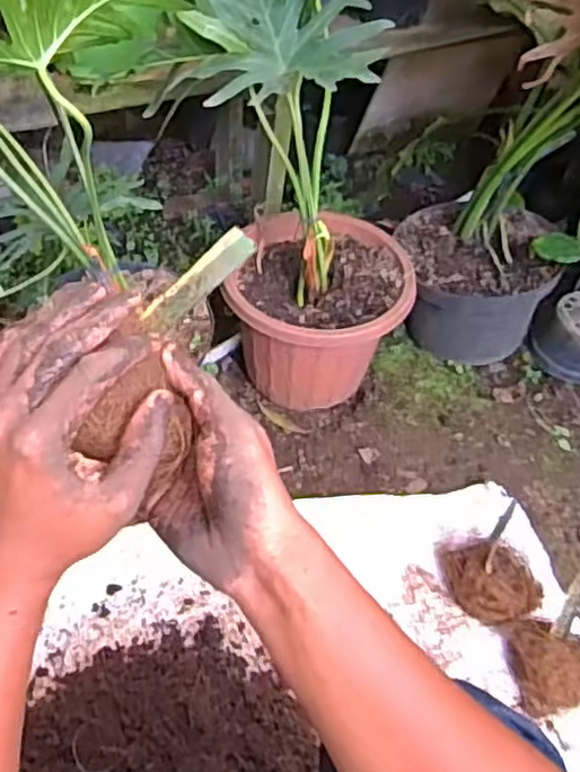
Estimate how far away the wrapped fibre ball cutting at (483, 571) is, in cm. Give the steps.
Endpoints: (502, 514), (533, 613)
Physical size ~ 13.0 cm
Apparent size = sqrt((533 - 502)**2 + (613 - 514)**2) = 104 px
Focal length ~ 720 px
Distance from the camera = focal length * physical size / apparent size = 720 * 13.0 / 104 = 90.0 cm
